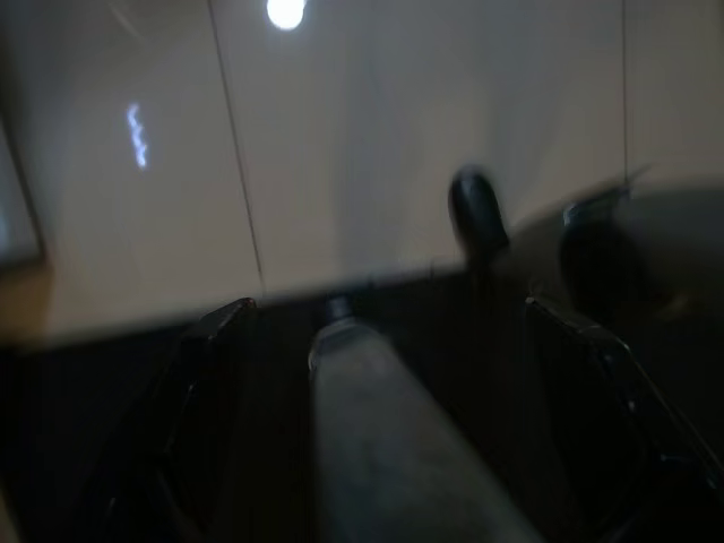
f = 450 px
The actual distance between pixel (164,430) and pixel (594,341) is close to 7.4 cm.
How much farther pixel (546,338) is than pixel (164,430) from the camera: 3.2 cm.
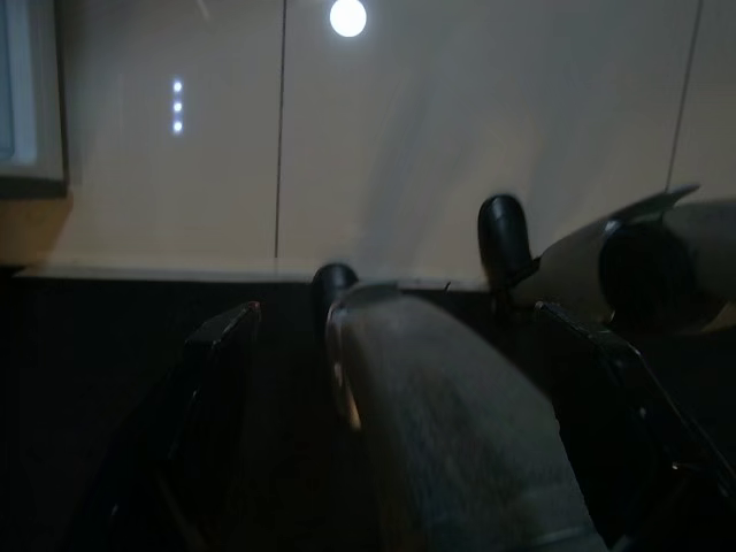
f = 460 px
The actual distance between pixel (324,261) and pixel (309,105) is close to 19.8 cm.
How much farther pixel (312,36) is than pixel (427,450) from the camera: 44.3 cm.
